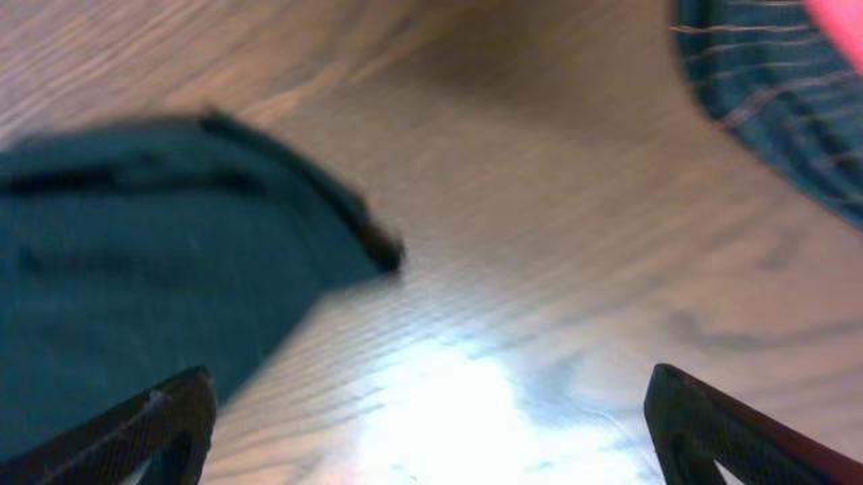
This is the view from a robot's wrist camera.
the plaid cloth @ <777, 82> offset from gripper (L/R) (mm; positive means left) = -155
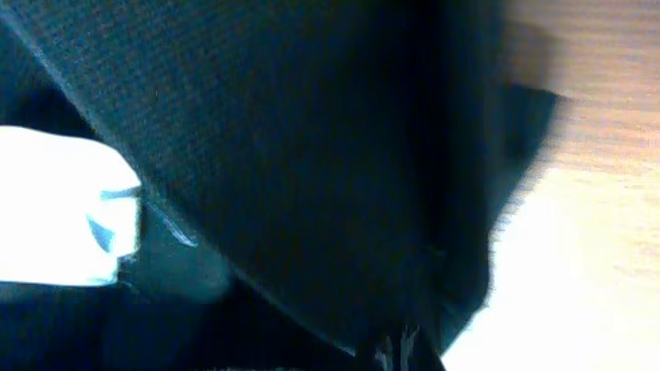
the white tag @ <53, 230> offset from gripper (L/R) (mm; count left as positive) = +137
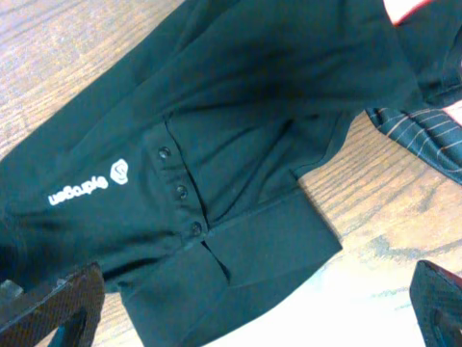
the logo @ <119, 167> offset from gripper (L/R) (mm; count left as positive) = +139
